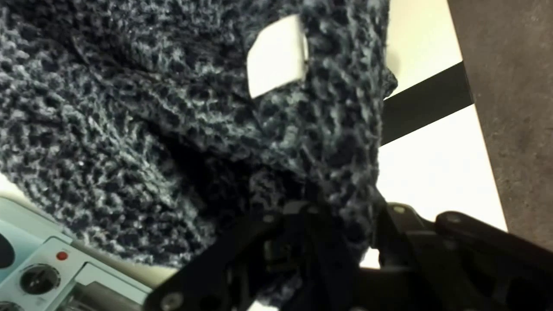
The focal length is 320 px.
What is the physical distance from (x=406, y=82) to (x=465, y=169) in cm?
13.3

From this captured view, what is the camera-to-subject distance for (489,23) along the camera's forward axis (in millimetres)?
965

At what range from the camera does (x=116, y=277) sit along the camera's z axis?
44.1 cm

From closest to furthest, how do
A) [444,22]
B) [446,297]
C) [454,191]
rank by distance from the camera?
1. [446,297]
2. [444,22]
3. [454,191]

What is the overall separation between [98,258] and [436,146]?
47.9cm

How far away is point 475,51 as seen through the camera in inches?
39.39

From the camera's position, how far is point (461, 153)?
1.199 feet

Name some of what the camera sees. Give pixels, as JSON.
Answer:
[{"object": "white label", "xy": [277, 58]}]

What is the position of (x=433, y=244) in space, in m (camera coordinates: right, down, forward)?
(0.048, 0.027, 0.098)

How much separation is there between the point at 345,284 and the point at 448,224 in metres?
0.06

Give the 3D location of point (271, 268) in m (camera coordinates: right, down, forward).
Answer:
(-0.002, 0.043, 0.121)

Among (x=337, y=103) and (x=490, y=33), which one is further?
(x=490, y=33)

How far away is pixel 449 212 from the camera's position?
123 millimetres

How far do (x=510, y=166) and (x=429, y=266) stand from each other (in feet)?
4.35

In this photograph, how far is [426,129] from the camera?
0.35 m

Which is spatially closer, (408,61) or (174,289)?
(174,289)

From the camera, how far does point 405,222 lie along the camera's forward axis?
118 mm

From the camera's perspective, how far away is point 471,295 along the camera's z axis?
0.07 meters
